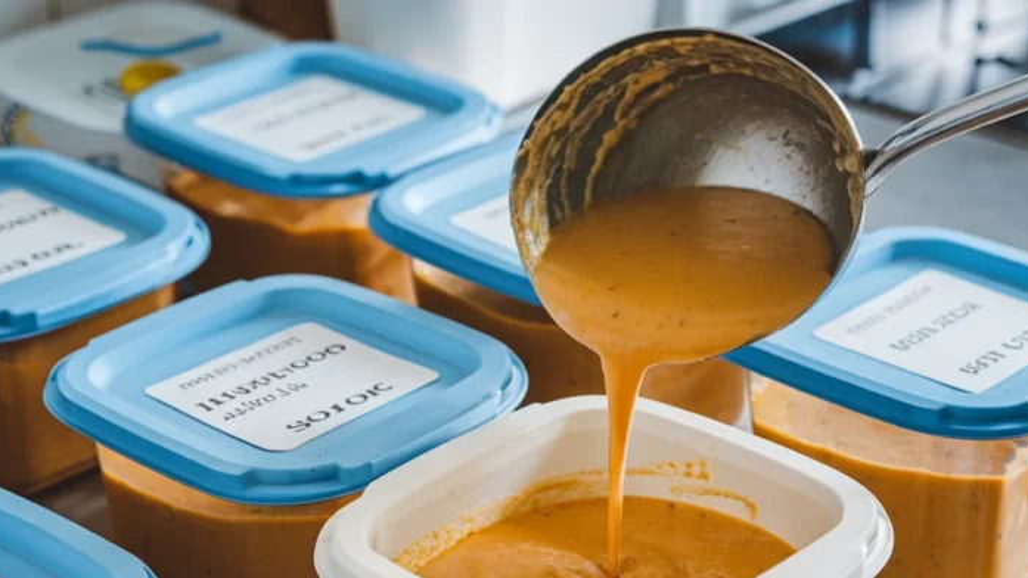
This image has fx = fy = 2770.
- Next: pixel (294, 102) or pixel (494, 397), which is closer to the camera?
- pixel (494, 397)
- The plastic food storage tub at (269, 440) is less than 400 millimetres from camera, true? Write 1 for yes and 0 for no.
- 0
- What's the camera depth reading for pixel (654, 499), in mm?
- 880 millimetres
- Tell me how far into the scene pixel (751, 77) sits, measured from the camera. I need it in mm.
- 869 millimetres
- In the actual world, the plastic food storage tub at (269, 440) is how far from pixel (654, 499), in mm?
- 124 millimetres
